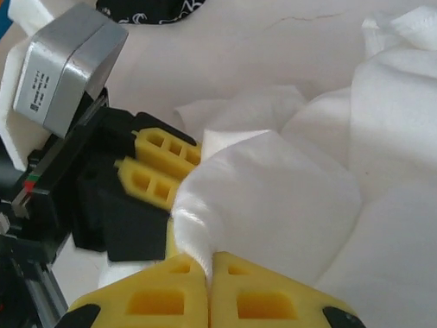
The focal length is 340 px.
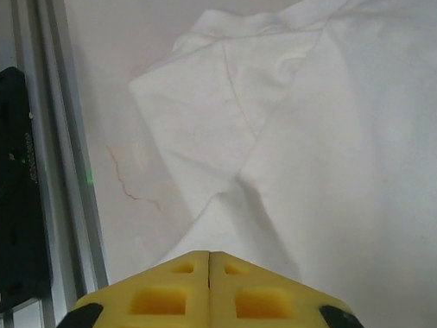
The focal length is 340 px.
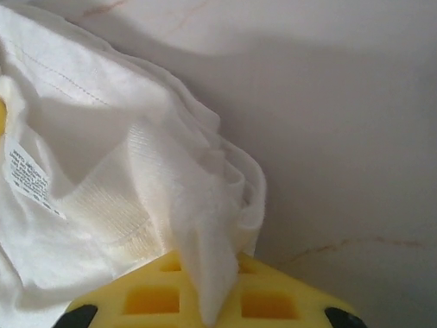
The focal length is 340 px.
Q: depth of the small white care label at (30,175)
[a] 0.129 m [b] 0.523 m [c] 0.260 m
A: [a] 0.129 m
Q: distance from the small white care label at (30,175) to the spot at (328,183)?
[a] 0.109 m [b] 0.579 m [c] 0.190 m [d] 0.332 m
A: [a] 0.109 m
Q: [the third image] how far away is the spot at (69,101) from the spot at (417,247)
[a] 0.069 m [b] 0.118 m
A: [b] 0.118 m
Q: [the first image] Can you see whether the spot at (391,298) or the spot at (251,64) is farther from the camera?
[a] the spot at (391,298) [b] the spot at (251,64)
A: [b] the spot at (251,64)
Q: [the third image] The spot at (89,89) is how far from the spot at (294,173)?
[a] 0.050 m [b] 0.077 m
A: [b] 0.077 m
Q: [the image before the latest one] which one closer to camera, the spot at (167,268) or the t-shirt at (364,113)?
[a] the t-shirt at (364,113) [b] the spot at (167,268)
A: [b] the spot at (167,268)
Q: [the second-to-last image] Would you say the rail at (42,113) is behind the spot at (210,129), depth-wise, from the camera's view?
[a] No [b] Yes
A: [b] Yes
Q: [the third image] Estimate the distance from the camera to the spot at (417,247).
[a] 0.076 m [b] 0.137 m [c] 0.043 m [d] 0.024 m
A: [a] 0.076 m
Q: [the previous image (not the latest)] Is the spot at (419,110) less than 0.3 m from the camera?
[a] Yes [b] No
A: [a] Yes
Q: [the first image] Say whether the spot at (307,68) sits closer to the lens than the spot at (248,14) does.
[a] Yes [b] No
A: [a] Yes
